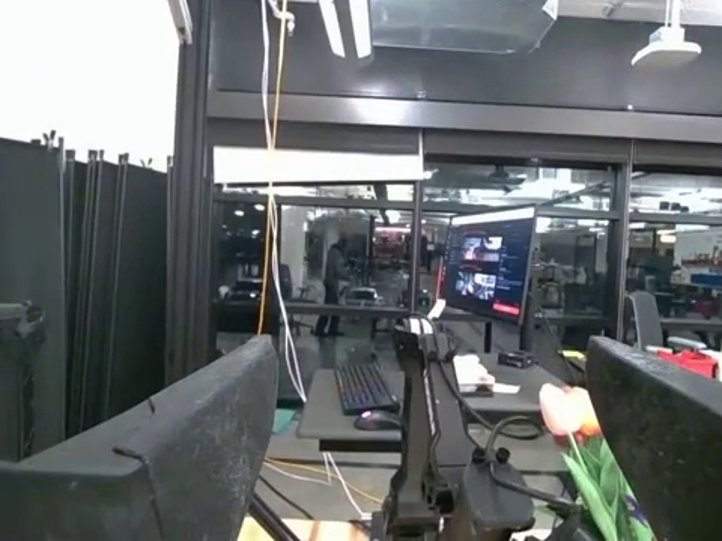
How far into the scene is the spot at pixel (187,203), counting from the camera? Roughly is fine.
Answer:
Maybe 74 centimeters.
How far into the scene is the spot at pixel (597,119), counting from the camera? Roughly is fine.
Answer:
Maybe 334 centimeters.
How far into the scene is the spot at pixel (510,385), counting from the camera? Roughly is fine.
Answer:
Maybe 135 centimeters.
